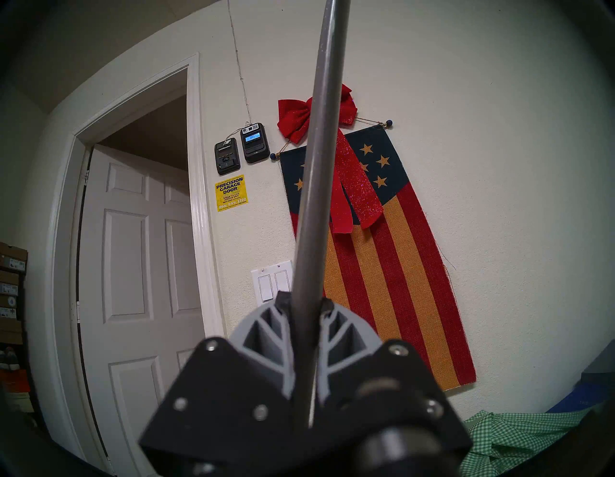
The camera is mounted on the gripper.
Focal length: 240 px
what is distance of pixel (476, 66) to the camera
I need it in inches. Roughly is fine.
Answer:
About 8 in.
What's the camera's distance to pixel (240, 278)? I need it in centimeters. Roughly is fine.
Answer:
About 18 cm.
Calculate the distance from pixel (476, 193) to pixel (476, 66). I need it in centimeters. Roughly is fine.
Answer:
About 15 cm.
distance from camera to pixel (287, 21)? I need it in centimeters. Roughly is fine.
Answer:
About 26 cm.
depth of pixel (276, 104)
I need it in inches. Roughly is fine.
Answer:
About 9 in.
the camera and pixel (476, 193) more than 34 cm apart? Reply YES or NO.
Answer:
NO.
